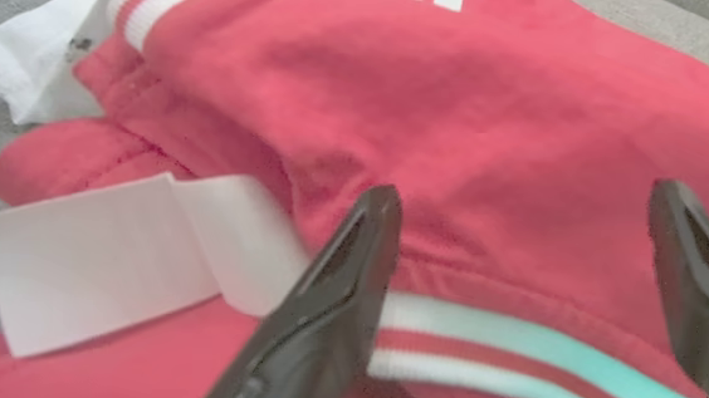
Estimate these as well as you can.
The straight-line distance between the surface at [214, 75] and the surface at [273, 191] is 2.3 cm.
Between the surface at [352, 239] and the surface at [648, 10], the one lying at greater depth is the surface at [648, 10].
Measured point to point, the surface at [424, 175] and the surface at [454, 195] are 0.7 cm apart.
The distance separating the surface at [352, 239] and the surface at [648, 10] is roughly 22.8 cm.
